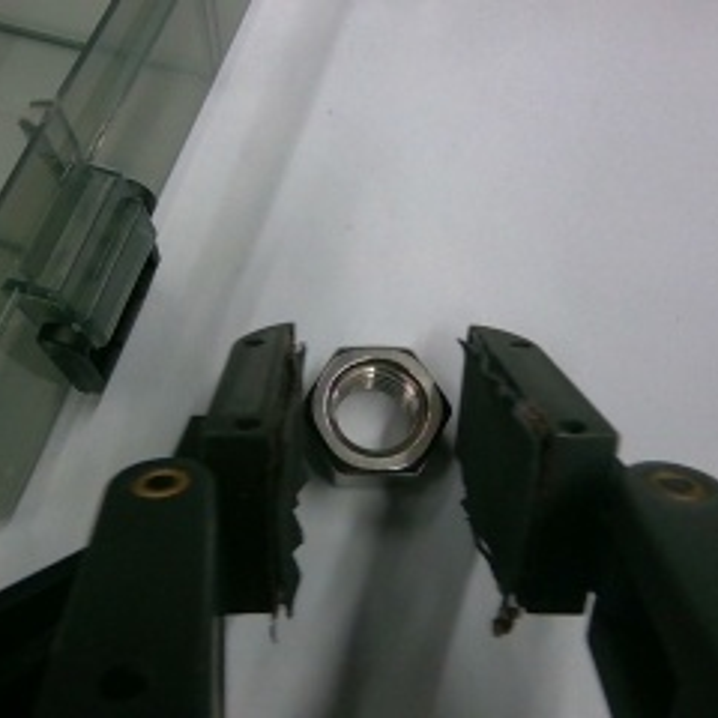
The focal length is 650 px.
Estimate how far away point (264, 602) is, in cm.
7.5
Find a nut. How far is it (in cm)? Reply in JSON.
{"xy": [366, 369], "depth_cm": 9.9}
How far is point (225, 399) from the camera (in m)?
0.077
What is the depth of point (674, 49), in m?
0.143
